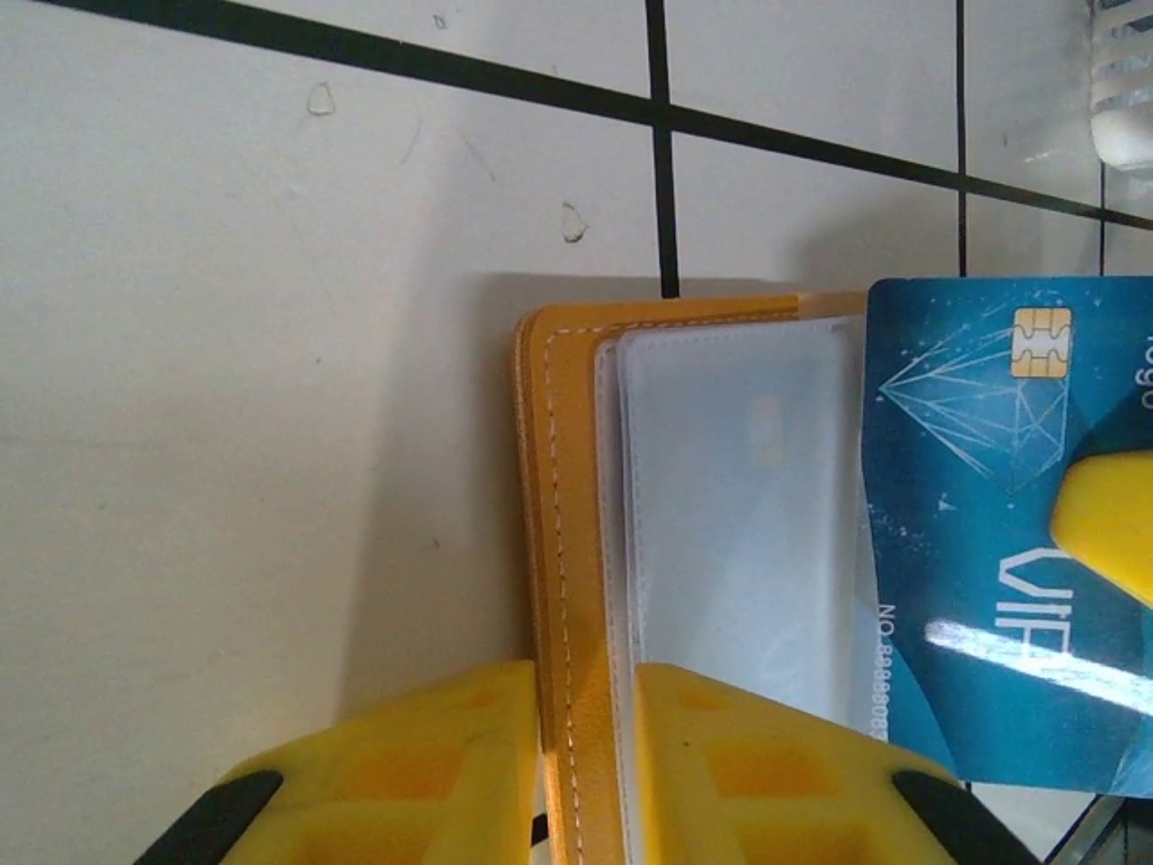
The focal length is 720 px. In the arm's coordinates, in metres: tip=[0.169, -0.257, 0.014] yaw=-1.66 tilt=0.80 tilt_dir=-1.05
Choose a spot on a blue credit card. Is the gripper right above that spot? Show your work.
Blue credit card: at (1000, 543)
Going straight down, the gripper lands at: (583, 696)
Gap right in the picture ≈ 0.069 m
Gap up in the picture ≈ 0.015 m
Picture right, in the arm's axes = (cos(yaw), sin(yaw)) = (cos(-1.66), sin(-1.66)) = (-0.089, -0.996)
Picture up, in the arm's axes = (-sin(yaw), cos(yaw)) = (0.996, -0.089)
Move = gap right × picture right + gap up × picture up = 0.069 × (-0.089, -0.996) + 0.015 × (0.996, -0.089) = (0.009, -0.070) m
Target = tip + move = (0.169, -0.257) + (0.009, -0.070) = (0.178, -0.327) m
Length of the move = √(0.009² + (-0.070)²) = 0.071 m
Lined up (within 0.02 m)? 0.071 ≥ 0.02, so no
